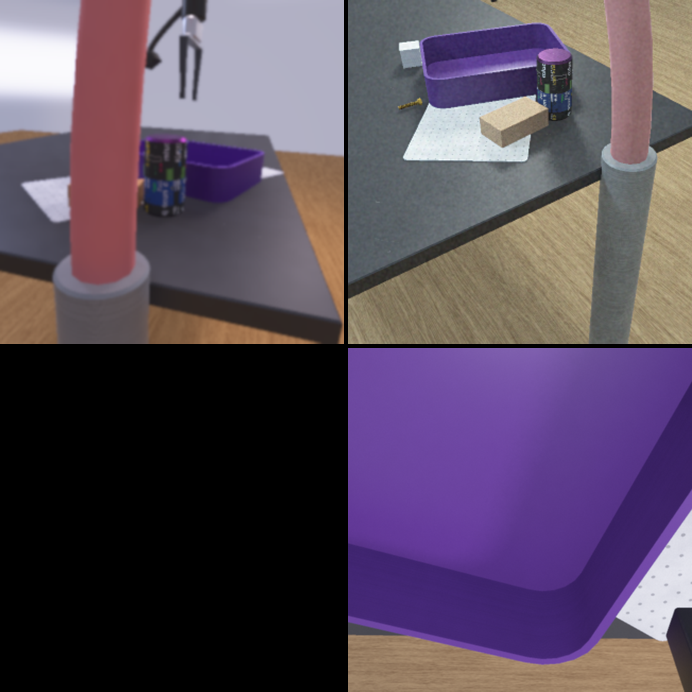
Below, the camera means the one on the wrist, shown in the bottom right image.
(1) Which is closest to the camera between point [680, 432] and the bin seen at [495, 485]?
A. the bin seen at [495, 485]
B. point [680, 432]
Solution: B.
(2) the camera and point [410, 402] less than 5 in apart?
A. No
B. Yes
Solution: A.
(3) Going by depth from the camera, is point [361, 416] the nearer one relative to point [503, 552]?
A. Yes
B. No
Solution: A.
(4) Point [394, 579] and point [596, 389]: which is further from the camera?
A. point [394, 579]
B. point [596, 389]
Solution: A.
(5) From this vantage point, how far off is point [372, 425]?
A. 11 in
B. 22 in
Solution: A.
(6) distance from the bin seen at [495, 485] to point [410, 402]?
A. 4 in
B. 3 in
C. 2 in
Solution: B.
